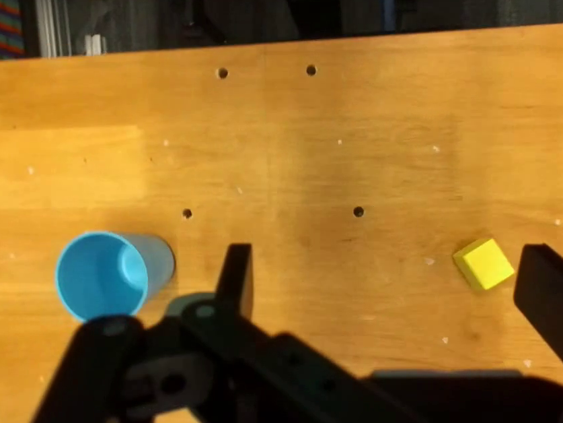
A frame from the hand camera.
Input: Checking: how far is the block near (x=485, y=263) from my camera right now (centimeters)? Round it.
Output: Approximately 42 cm.
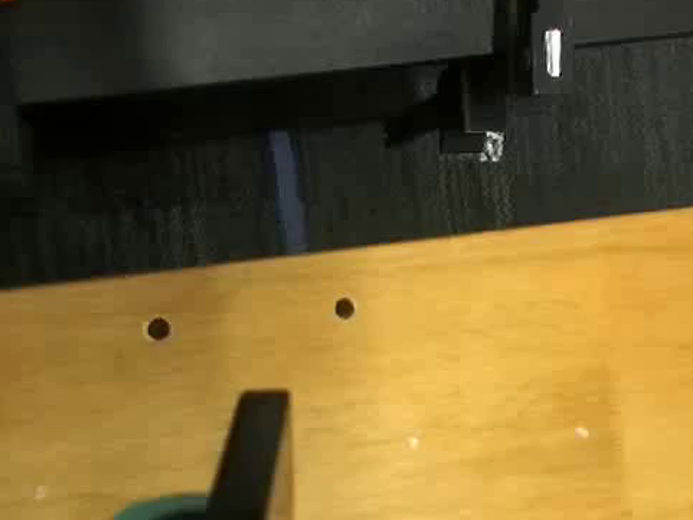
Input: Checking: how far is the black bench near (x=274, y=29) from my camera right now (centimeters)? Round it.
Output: Approximately 49 cm.
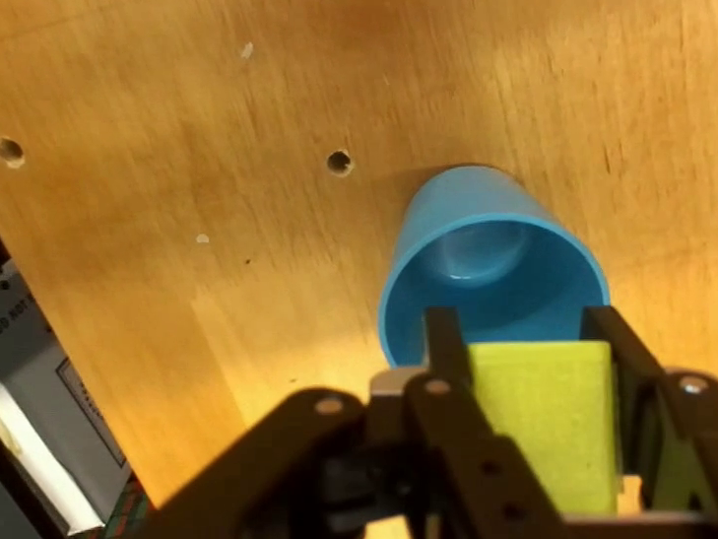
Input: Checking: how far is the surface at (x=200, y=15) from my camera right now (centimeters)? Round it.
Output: Approximately 30 cm.
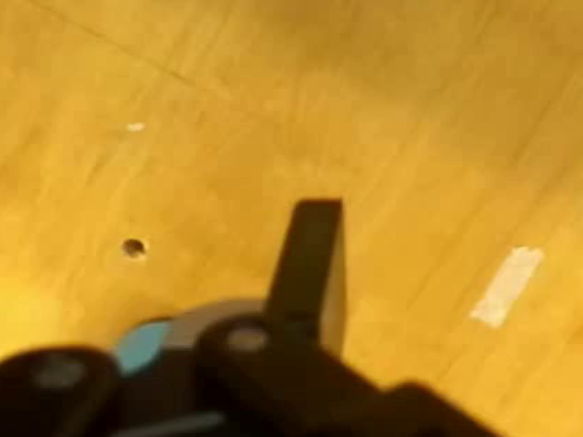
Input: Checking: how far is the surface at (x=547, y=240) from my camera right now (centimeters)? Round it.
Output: Approximately 42 cm.
